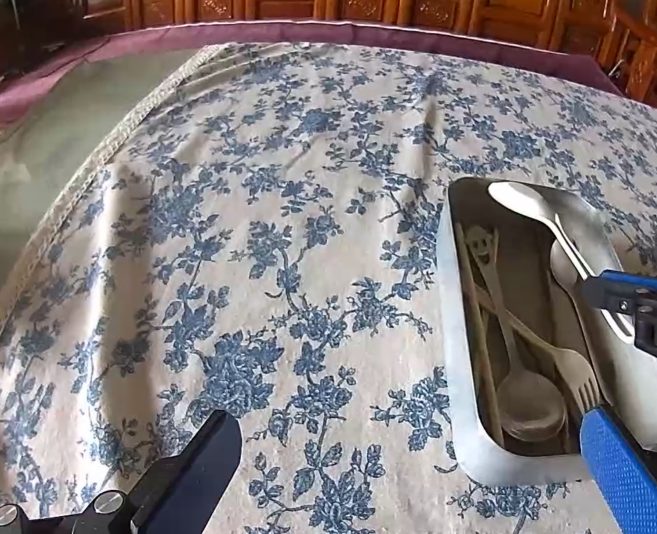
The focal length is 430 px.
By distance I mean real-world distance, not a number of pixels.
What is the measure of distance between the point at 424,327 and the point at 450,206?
0.085 meters

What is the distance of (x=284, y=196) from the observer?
1.213 ft

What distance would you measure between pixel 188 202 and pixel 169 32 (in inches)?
43.98

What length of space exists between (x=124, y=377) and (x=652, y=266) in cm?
44.6

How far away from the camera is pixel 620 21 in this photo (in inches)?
36.10

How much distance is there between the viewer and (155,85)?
1.844 feet

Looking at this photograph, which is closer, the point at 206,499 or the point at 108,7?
the point at 206,499

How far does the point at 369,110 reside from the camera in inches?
19.06

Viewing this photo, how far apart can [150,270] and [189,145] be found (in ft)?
0.580

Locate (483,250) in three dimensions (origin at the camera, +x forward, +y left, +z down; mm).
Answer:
(315, -120, -13)

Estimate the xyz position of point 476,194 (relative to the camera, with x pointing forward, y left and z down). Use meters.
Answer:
(0.306, -0.111, -0.057)

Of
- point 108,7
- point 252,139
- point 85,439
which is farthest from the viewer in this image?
point 108,7

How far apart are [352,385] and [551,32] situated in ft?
4.360

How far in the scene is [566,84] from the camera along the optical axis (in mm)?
605

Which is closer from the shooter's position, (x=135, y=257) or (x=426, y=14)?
(x=135, y=257)

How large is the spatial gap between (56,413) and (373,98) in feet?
1.562

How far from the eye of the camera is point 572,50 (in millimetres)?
1076

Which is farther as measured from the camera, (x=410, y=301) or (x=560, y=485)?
(x=410, y=301)

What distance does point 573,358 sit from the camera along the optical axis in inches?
8.80

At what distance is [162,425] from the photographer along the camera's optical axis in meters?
0.230

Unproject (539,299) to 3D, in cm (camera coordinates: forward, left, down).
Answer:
(28.5, -15.5, 2.3)

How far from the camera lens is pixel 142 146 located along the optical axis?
1.452 ft

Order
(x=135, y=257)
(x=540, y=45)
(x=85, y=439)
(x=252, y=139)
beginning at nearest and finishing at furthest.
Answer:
1. (x=85, y=439)
2. (x=135, y=257)
3. (x=252, y=139)
4. (x=540, y=45)
